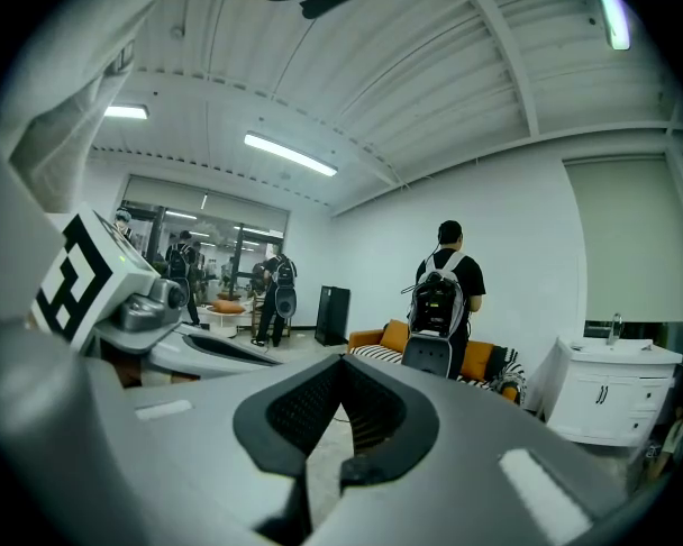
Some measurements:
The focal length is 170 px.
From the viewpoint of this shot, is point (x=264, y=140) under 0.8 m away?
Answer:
nope
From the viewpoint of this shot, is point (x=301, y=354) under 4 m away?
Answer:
yep
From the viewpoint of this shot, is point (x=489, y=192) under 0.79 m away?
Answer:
nope
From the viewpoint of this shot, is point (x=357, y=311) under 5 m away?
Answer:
yep
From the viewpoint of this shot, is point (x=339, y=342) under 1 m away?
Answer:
nope
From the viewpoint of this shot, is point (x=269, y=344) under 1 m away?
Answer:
nope
